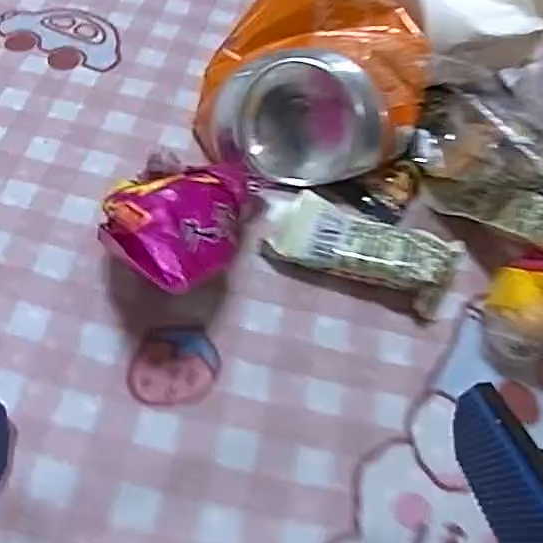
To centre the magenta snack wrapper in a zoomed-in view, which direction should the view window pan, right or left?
left
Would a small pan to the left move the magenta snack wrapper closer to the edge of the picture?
no
